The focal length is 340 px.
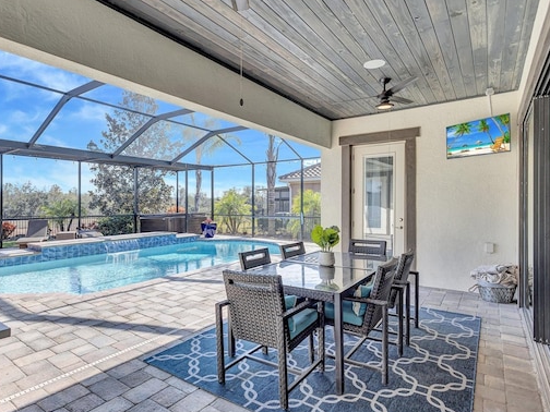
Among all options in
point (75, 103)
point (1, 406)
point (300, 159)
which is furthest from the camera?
point (300, 159)

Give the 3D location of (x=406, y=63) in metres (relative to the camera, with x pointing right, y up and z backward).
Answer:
(1.41, 1.54, -3.77)

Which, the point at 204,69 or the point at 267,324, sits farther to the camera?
the point at 204,69

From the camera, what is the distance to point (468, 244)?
17.1 ft

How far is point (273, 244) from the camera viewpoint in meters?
10.4

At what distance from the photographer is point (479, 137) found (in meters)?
5.05

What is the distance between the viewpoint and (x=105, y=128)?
977 cm

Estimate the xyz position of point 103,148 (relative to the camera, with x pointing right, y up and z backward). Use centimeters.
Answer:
(-550, 183, -1027)

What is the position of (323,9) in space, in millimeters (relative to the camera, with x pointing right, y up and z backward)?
(369, 1534, -2653)

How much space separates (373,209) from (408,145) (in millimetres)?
1192

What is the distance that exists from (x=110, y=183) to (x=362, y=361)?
10889mm

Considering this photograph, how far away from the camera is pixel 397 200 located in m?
5.76

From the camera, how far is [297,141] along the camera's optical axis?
5.50 meters

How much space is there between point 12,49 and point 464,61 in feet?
13.6

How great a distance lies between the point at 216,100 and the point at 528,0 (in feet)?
8.92

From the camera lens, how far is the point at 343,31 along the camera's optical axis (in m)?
3.01

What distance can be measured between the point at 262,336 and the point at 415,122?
4588 mm

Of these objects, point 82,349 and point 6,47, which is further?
point 82,349

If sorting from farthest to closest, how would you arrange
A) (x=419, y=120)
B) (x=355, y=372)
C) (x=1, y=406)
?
(x=419, y=120) > (x=355, y=372) > (x=1, y=406)

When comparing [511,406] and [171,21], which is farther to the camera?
[171,21]

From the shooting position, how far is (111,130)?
10452 mm

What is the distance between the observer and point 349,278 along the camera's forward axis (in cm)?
284

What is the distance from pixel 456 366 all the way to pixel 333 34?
3.00 meters
